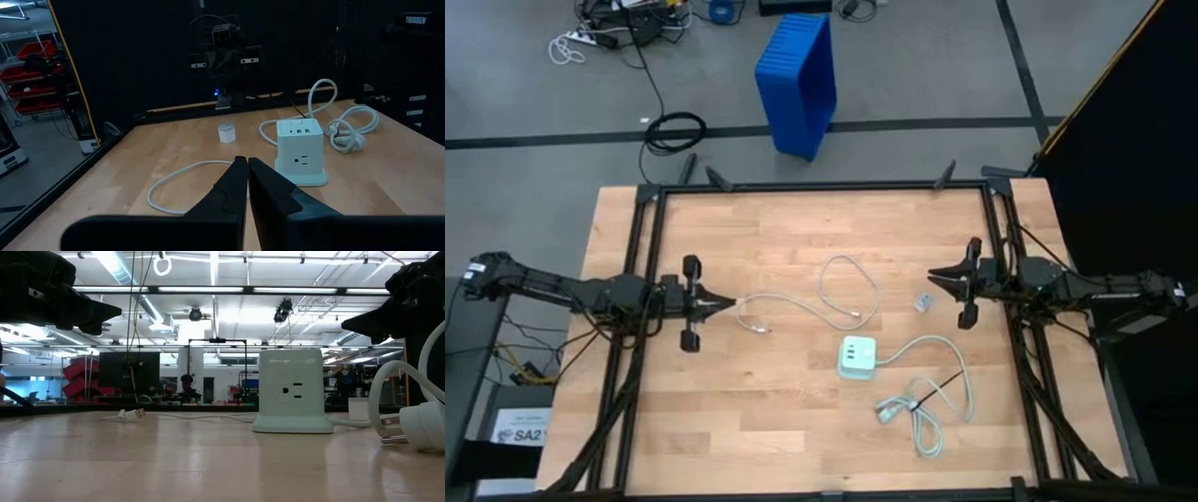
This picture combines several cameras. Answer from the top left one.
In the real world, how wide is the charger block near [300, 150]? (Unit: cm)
6.7 cm
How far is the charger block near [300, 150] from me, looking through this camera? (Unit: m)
0.345 m.
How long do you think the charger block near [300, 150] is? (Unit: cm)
It's 11.0 cm long.
